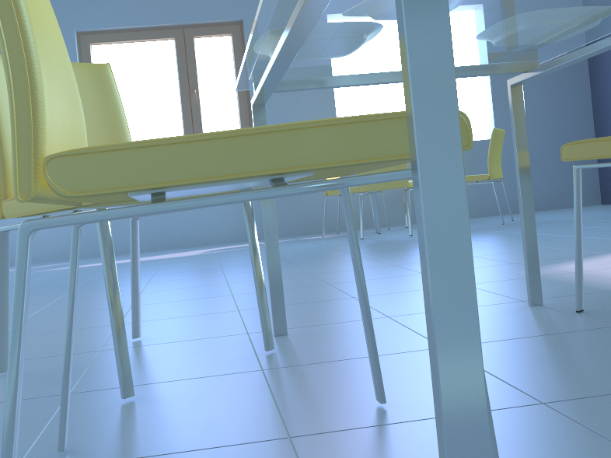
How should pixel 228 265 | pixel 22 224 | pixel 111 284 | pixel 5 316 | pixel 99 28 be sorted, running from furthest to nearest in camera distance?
pixel 99 28, pixel 228 265, pixel 5 316, pixel 111 284, pixel 22 224

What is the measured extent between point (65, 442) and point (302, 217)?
530 centimetres

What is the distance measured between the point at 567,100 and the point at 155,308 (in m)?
5.41

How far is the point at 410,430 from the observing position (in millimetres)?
905

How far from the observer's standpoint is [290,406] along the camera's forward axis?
105cm

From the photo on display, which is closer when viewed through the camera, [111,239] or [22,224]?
[22,224]

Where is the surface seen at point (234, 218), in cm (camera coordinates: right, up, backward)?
(-63, 9, -611)

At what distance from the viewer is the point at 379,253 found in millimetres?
3616

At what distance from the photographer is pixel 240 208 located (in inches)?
241

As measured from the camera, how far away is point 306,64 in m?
1.36

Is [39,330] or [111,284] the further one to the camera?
[39,330]

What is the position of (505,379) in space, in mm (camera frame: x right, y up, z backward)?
(312, -234, -1101)

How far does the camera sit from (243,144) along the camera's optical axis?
23.9 inches

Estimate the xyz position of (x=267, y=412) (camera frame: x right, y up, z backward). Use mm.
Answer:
(-56, -272, -1032)

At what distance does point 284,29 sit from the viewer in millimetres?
1069

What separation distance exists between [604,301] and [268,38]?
107cm

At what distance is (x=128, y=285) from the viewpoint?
3129 millimetres

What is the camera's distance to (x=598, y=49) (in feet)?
4.32

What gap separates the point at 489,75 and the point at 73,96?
1.03m

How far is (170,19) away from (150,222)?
1798mm

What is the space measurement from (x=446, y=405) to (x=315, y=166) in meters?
0.25

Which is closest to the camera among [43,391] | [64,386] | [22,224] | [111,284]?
[22,224]

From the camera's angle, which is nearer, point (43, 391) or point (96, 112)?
point (43, 391)
